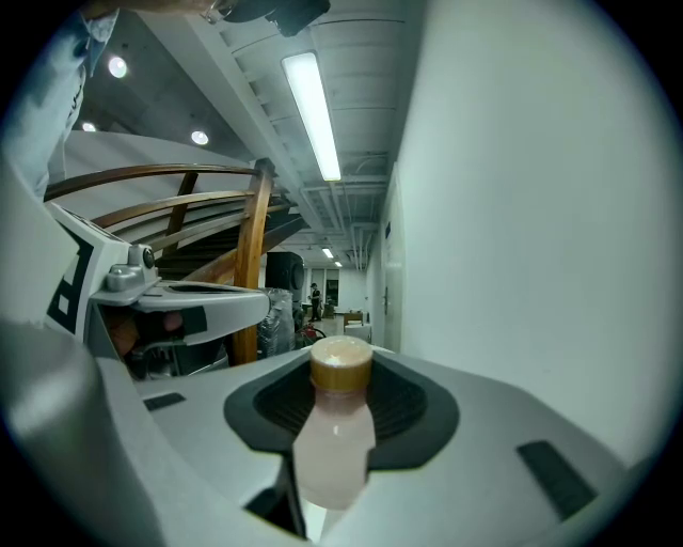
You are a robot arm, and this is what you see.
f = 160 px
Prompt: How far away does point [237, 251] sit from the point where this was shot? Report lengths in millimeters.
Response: 1075 millimeters.

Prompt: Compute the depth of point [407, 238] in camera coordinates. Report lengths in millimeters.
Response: 973 millimeters.

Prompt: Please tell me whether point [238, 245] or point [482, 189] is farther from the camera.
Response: Point [238, 245].

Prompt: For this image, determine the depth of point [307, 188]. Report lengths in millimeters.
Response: 1793 millimeters.

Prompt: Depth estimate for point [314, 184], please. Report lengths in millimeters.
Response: 1813 millimeters.

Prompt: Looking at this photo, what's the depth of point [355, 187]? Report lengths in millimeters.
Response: 1723 millimeters.

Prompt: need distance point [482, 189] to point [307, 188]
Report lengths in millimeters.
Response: 1855 millimeters.

